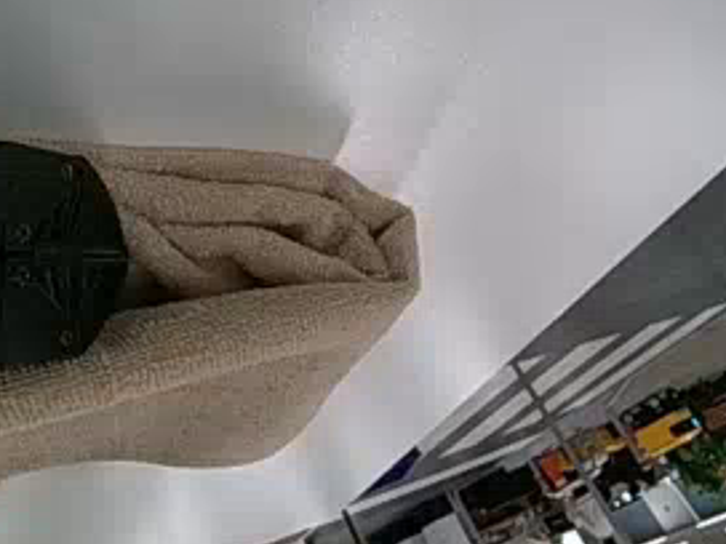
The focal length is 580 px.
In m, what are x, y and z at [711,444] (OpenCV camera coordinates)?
(5.155, 2.561, 9.056)

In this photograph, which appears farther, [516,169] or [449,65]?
[516,169]

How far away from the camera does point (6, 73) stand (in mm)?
140

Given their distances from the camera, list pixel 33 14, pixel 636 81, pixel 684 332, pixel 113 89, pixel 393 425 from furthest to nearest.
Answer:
1. pixel 684 332
2. pixel 393 425
3. pixel 636 81
4. pixel 113 89
5. pixel 33 14

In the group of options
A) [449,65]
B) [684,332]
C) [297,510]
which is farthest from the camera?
[684,332]

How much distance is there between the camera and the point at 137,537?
54.8 centimetres

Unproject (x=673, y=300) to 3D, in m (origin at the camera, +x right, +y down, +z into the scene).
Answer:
(2.405, 0.216, 4.688)

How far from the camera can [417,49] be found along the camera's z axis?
19.8cm

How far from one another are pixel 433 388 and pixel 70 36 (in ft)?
1.561

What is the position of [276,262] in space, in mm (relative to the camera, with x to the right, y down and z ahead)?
(-34, -4, 223)

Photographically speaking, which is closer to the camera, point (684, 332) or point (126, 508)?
point (126, 508)

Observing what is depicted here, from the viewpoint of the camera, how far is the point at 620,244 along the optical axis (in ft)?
1.500

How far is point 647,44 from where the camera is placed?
0.255 meters

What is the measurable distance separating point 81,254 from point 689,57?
0.281 meters

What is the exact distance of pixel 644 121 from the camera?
1.024ft

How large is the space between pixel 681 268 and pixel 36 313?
4.496 meters

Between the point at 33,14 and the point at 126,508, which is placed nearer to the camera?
the point at 33,14

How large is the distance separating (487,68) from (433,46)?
0.032 m

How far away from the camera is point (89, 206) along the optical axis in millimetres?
165

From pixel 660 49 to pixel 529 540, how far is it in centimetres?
916.3

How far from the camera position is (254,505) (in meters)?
0.642

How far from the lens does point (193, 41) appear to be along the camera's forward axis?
157 mm

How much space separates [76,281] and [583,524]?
934.4 cm
